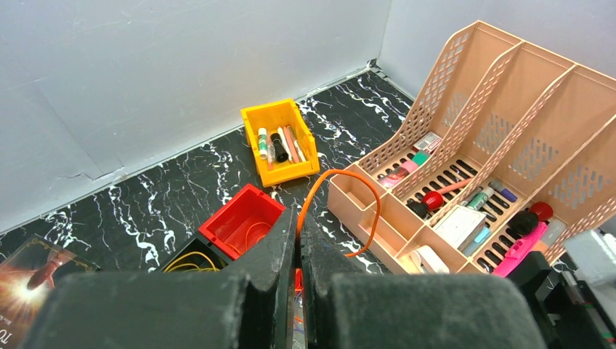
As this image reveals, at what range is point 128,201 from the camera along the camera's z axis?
24.73 inches

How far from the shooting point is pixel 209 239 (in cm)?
49.0

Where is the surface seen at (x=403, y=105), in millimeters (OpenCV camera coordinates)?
(260, -184, 806)

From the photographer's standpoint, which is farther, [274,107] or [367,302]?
[274,107]

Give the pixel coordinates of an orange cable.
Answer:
(378, 206)

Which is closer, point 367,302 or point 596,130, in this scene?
point 367,302

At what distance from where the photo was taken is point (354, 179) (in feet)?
1.989

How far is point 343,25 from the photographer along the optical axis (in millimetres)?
772

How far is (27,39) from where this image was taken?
0.450 meters

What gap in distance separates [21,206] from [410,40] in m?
0.942

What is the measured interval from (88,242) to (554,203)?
868 mm

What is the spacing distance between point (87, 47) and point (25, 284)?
40.2 centimetres

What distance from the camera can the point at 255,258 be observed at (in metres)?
0.087

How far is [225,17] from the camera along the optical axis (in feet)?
1.945

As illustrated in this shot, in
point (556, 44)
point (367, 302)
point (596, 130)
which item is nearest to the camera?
point (367, 302)

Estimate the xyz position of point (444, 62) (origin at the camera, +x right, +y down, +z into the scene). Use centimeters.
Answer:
(24.9, -20.0, 54.4)

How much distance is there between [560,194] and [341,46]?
1.907 ft

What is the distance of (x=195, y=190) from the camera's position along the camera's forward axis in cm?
64.5
